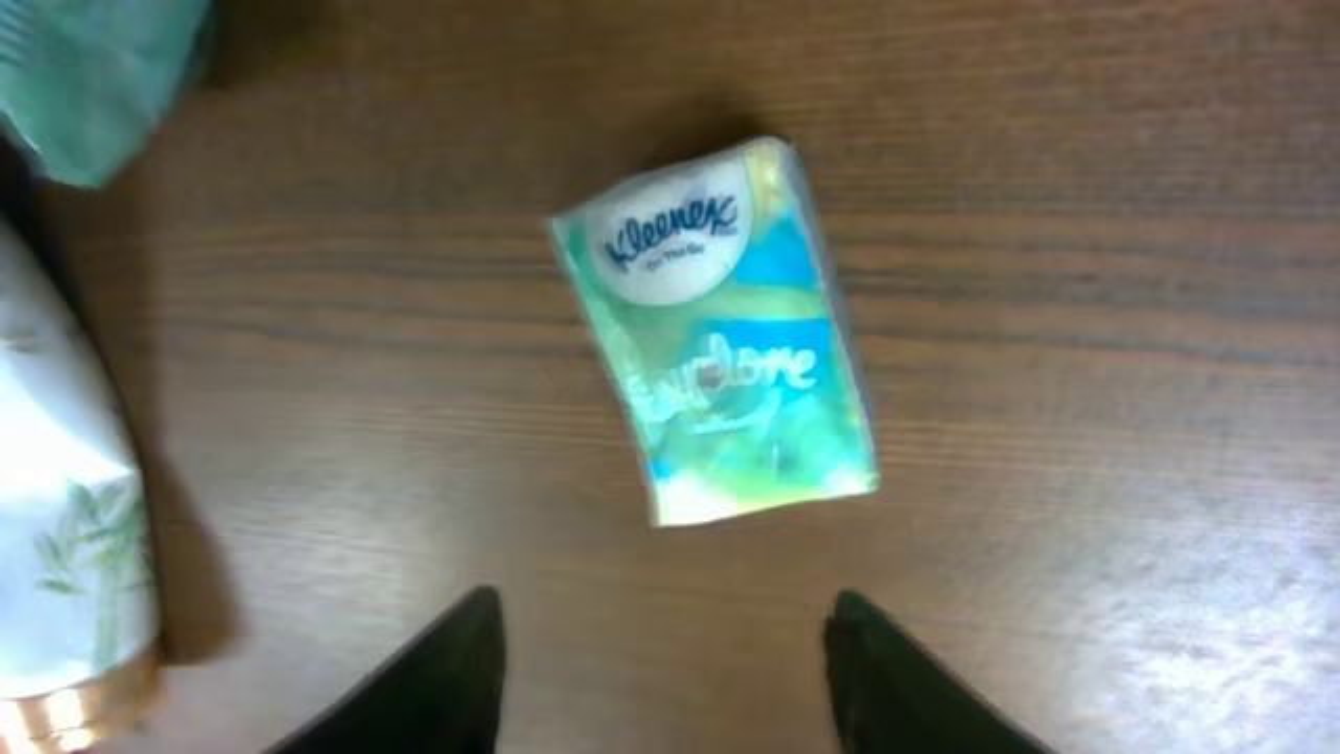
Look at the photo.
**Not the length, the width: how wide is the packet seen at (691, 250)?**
Somewhere near 50 millimetres.

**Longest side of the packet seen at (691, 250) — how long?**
75 millimetres, roughly.

